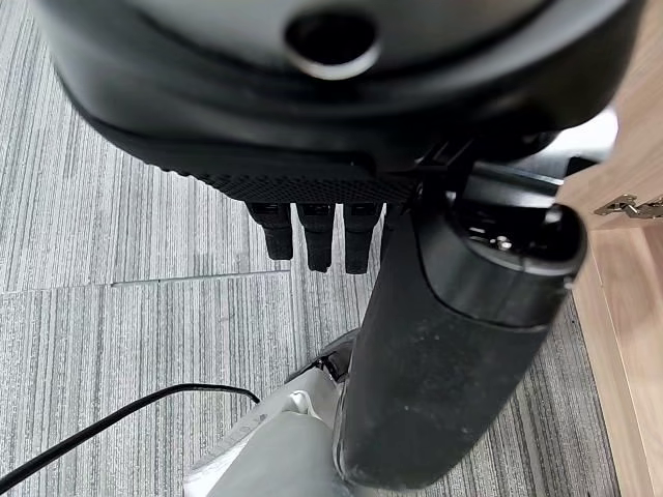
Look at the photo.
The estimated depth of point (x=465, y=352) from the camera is 2.3in.
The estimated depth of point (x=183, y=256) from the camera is 21.9in.
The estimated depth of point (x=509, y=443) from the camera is 19.9in.
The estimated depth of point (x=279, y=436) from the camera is 7.3in.
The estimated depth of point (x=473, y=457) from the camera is 19.7in.
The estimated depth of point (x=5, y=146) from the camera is 23.6in.
